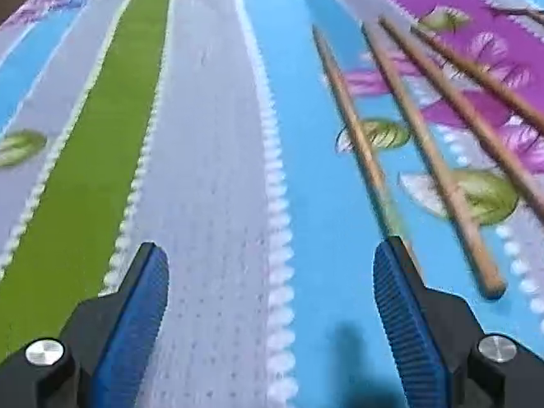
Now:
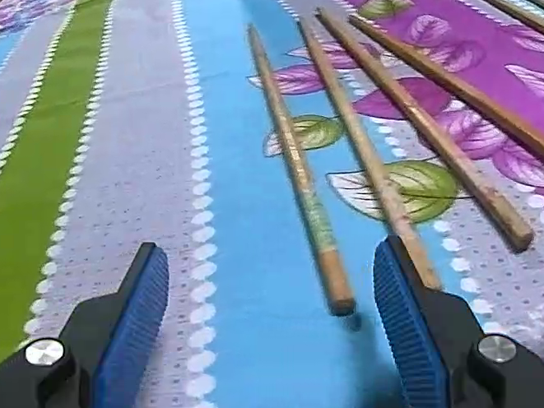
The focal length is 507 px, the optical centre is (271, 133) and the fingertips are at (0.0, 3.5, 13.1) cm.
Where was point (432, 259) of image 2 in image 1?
[495, 260]
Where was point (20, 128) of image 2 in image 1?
[83, 104]
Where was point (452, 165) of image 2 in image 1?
[512, 176]
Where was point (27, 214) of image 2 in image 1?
[95, 188]
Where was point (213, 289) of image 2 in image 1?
[291, 274]
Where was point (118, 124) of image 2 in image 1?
[185, 109]
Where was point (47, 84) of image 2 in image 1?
[109, 63]
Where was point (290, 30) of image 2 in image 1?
[355, 34]
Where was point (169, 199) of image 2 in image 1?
[241, 185]
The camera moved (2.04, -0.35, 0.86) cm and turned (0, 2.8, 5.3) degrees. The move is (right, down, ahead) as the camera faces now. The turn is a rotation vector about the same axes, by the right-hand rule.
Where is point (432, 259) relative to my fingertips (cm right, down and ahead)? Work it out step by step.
Match in image 1: (495, 260)
Lens distortion: too large to triangulate
Estimated depth ≈ 14.6 cm
Right of the camera ≈ 4.9 cm
Down from the camera ≈ 3.9 cm
From the fingertips = (right, down, depth) − fingertips = (4.9, 3.9, 14.6) − (0.0, 3.5, 13.1) = (4.9, 0.4, 1.5) cm
Between the fingers? maybe
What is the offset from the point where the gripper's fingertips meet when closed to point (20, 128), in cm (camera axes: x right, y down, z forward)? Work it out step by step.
Match in image 1: (83, 104)
Lens distortion: too large to triangulate
Estimated depth ≈ 26.4 cm
Right of the camera ≈ -14.4 cm
Down from the camera ≈ -0.2 cm
From the fingertips = (right, down, depth) − fingertips = (-14.4, -0.2, 26.4) − (0.0, 3.5, 13.1) = (-14.4, -3.7, 13.3) cm
Between the fingers? no
